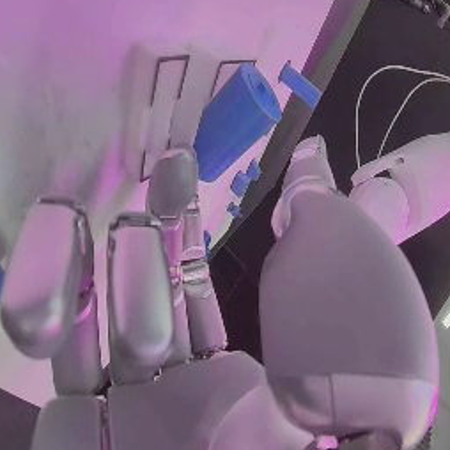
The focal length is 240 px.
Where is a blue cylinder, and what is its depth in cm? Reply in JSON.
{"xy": [234, 121], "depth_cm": 12.3}
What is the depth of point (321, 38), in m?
0.301
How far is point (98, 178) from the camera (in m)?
0.107
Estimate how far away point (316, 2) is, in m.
0.207
